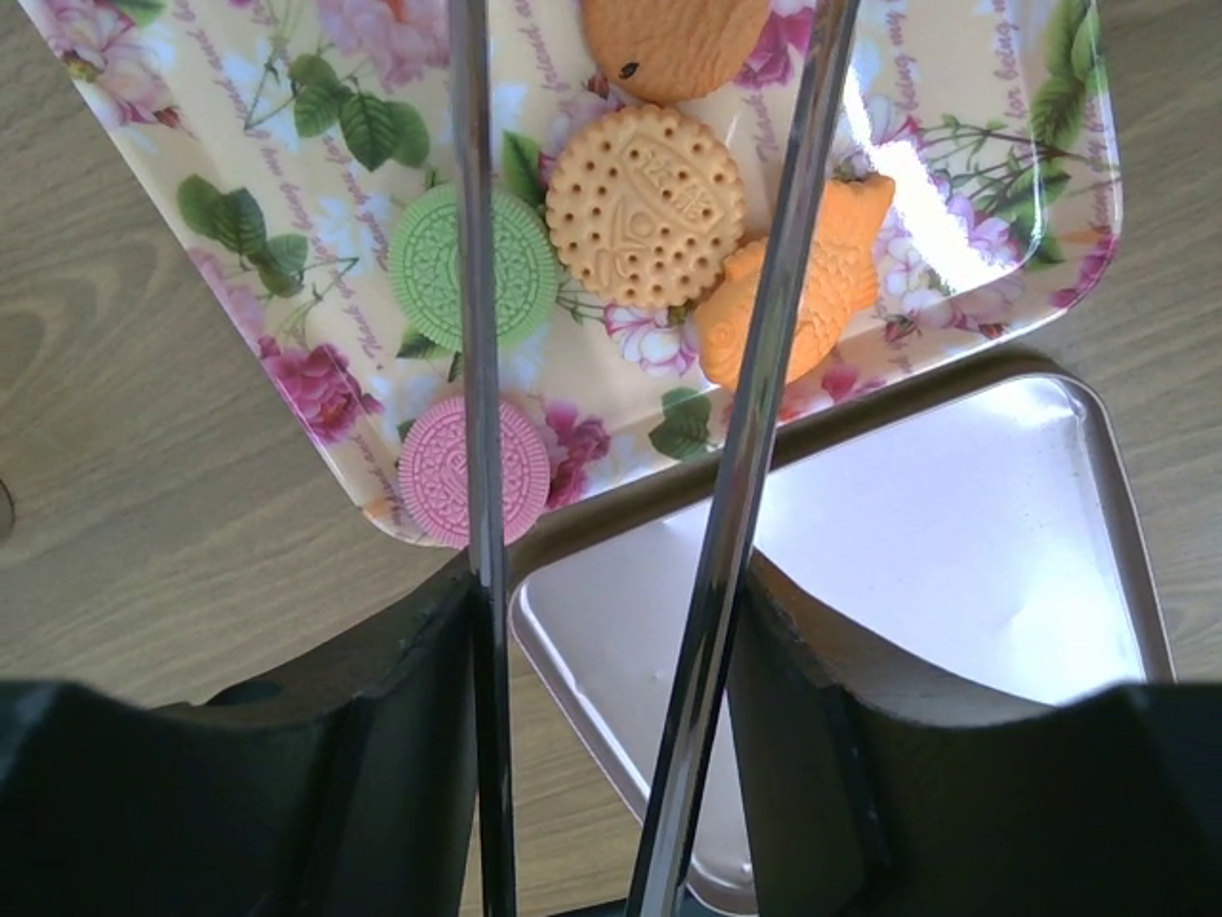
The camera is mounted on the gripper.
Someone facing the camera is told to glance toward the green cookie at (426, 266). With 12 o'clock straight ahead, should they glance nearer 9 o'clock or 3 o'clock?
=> 3 o'clock
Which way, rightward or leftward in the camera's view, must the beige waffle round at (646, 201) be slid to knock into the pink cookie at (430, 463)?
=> leftward
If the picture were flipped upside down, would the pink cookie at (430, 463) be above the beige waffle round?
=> yes
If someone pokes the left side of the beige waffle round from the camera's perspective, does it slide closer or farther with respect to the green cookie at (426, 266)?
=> farther
